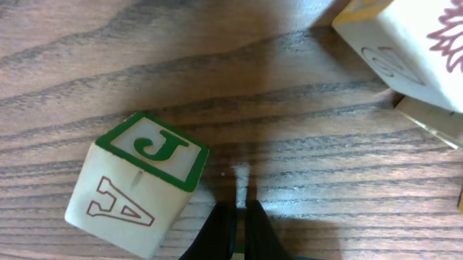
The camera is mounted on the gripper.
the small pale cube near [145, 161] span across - 0.029 m
